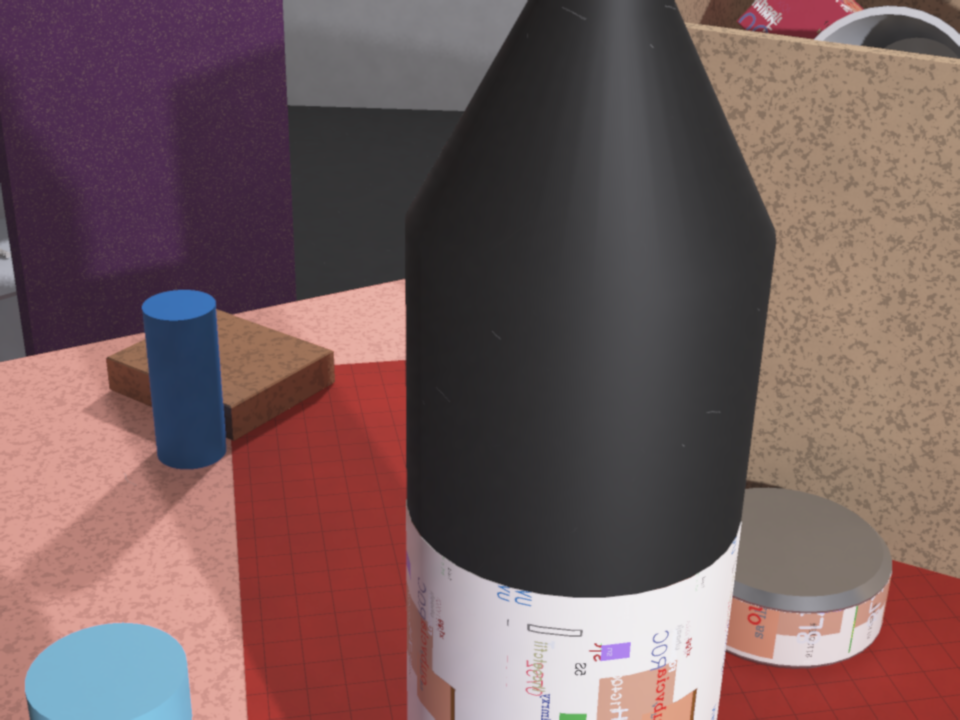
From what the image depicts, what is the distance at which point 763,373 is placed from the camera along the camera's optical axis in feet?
1.973

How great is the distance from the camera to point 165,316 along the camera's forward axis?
632 mm

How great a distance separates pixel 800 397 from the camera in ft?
1.961

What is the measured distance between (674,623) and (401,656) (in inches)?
8.96

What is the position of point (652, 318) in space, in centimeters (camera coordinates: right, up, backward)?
(3.7, 0.9, -29.3)

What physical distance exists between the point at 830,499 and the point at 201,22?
51.96 inches

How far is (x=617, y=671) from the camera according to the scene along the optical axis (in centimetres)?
33.6

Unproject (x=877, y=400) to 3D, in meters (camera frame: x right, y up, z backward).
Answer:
(0.168, -0.017, -0.582)

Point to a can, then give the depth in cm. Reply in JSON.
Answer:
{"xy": [805, 581], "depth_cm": 53.4}

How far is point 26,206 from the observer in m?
1.715

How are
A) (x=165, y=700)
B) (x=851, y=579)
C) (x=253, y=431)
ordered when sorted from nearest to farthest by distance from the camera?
(x=165, y=700)
(x=851, y=579)
(x=253, y=431)

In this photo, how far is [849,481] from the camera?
603 mm

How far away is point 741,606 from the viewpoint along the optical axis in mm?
531

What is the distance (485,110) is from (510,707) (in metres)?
0.147

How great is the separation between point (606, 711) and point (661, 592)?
3.6 cm

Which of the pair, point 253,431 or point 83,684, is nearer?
point 83,684

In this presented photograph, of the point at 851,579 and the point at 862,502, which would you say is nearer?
the point at 851,579

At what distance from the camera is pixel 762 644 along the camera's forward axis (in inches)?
21.03
